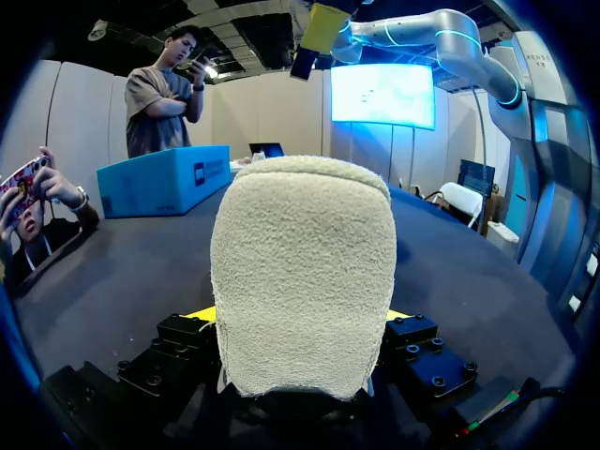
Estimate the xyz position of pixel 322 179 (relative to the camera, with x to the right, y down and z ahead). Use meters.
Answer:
(0.006, -0.013, 0.051)

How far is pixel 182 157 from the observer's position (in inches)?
13.41

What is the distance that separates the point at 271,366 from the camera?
5.1cm

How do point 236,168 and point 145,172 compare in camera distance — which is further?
point 236,168

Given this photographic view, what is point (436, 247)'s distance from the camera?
0.26m

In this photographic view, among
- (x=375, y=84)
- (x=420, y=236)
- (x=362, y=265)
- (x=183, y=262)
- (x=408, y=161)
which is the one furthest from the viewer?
(x=408, y=161)

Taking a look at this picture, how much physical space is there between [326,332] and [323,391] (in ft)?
0.08

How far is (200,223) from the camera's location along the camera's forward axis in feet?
1.07

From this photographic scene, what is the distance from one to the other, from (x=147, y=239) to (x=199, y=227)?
98mm

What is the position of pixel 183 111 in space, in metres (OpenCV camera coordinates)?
(-0.583, -0.601, 0.748)

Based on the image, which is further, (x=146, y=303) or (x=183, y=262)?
(x=183, y=262)

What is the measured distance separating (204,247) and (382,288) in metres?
0.25

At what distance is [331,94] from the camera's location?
68.04 inches

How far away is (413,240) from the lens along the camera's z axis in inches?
11.03

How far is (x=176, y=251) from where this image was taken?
0.23 m

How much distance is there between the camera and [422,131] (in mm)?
1760

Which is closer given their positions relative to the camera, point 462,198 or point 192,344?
point 192,344

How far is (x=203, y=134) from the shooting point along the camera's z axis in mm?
2202

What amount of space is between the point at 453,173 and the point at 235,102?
2.96 metres

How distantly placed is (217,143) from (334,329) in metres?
2.83

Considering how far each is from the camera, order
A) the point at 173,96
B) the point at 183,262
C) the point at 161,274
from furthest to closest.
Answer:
the point at 173,96
the point at 183,262
the point at 161,274

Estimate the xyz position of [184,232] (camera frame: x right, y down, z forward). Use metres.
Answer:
(-0.189, 0.006, 0.291)

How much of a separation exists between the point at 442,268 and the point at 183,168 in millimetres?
484
